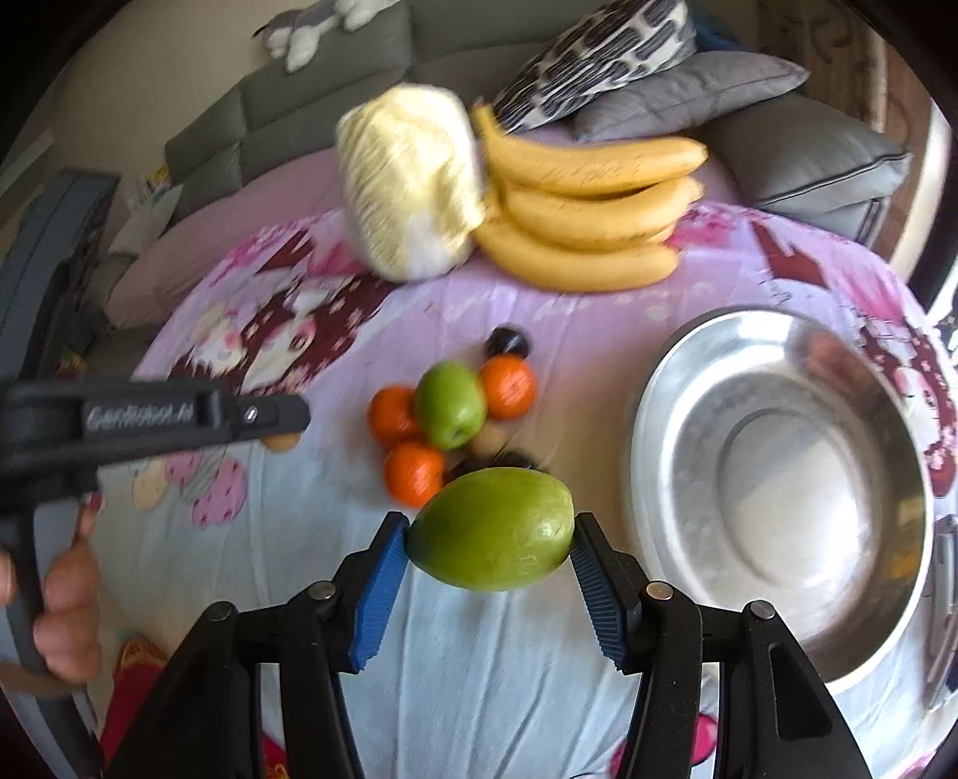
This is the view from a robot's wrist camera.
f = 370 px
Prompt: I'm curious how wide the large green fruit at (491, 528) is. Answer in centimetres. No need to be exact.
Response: 5 cm

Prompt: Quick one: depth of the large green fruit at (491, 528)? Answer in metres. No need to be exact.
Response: 0.10 m

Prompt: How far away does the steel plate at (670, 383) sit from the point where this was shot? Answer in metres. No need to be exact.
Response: 0.19 m

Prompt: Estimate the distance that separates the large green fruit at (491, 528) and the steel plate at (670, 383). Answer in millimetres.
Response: 145 mm

